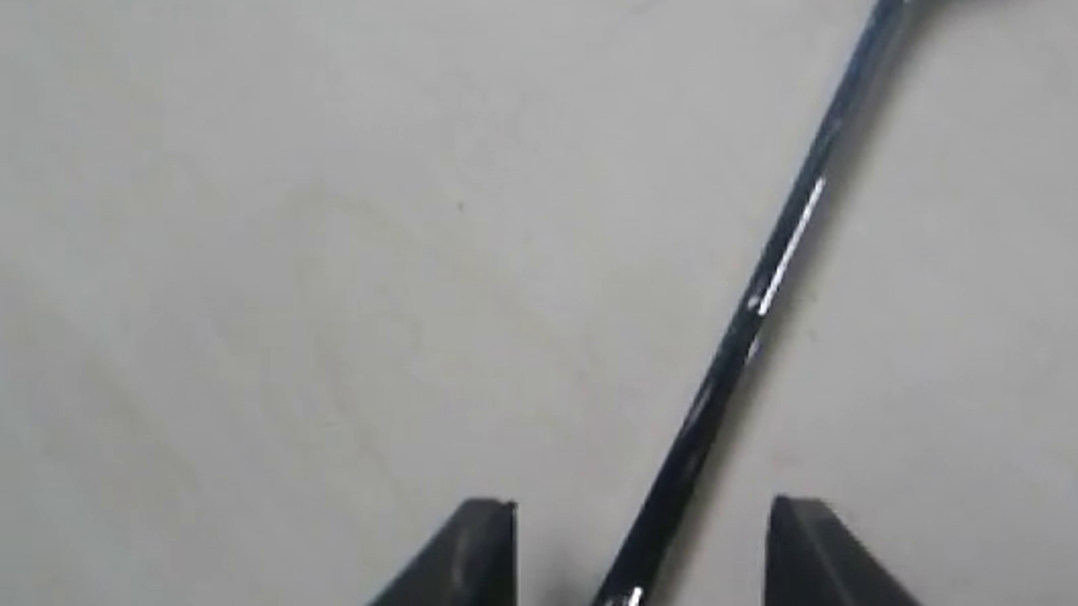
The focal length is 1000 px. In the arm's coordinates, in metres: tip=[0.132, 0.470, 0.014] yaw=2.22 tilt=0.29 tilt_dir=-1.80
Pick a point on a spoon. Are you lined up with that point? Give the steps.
Spoon: at (757, 310)
Spot straight below the gripper: (666, 518)
Offset right in the picture ≈ 0.011 m
Offset up in the picture ≈ 0.029 m
Picture right, in the arm's axes = (cos(yaw), sin(yaw)) = (cos(2.22), sin(2.22)) = (-0.605, 0.797)
Picture up, in the arm's axes = (-sin(yaw), cos(yaw)) = (-0.797, -0.605)
Move = offset right · picture right + offset up · picture up = 0.011 · (-0.605, 0.797) + 0.029 · (-0.797, -0.605) = (-0.030, -0.009) m
Target = tip + move = (0.132, 0.470) + (-0.030, -0.009) = (0.102, 0.461) m
Length of the move = √((-0.030)² + (-0.009)²) = 0.031 m
Lined up (within 0.02 m)? 0.031 ≥ 0.02, so no
